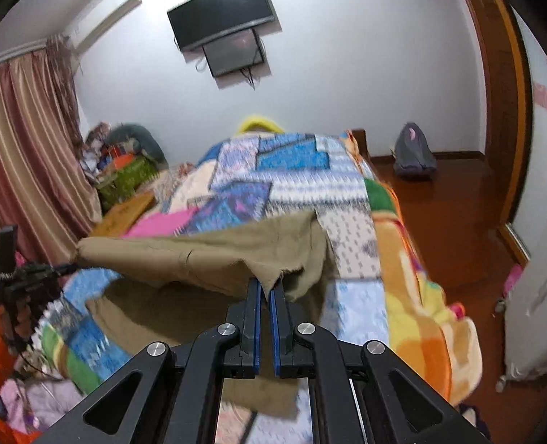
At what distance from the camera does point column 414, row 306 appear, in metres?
0.252
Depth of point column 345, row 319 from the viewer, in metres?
0.261
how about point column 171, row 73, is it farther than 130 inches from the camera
Nope
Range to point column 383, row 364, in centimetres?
5.6
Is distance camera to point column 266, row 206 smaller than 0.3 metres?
Nope
